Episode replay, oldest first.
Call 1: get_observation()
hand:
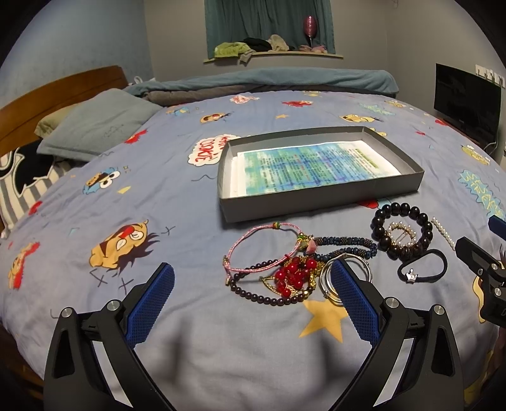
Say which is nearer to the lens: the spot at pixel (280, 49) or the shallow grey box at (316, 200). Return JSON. {"estimate": "shallow grey box at (316, 200)"}
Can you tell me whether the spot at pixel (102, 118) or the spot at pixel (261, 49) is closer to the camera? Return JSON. {"estimate": "spot at pixel (102, 118)"}
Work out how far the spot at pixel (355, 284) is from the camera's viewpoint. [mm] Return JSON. {"estimate_mm": 80}
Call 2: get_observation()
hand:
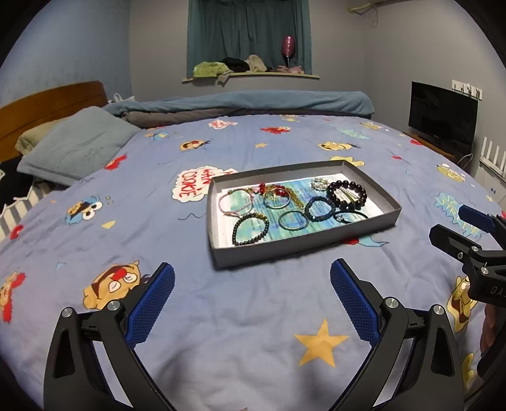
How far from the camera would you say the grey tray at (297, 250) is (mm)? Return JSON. {"estimate_mm": 241}
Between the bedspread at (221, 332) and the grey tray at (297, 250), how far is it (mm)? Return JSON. {"estimate_mm": 136}
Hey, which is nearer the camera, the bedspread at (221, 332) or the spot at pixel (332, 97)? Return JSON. {"estimate": "bedspread at (221, 332)"}
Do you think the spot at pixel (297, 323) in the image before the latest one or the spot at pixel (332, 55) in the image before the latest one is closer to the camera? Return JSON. {"estimate": "spot at pixel (297, 323) in the image before the latest one"}
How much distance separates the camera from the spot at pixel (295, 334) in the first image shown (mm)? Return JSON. {"estimate_mm": 126}
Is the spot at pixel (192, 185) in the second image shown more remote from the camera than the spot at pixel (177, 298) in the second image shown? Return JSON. {"estimate": true}
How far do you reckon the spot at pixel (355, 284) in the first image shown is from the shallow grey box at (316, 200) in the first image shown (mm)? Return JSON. {"estimate_mm": 146}
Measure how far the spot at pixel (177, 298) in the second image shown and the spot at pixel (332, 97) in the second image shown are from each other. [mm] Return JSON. {"estimate_mm": 1341}
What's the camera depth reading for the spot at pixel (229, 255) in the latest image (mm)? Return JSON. {"estimate_mm": 225}
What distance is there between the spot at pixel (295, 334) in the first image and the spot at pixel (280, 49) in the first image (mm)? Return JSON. {"estimate_mm": 2554}
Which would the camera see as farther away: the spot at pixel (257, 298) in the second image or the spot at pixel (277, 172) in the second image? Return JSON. {"estimate": "spot at pixel (277, 172) in the second image"}
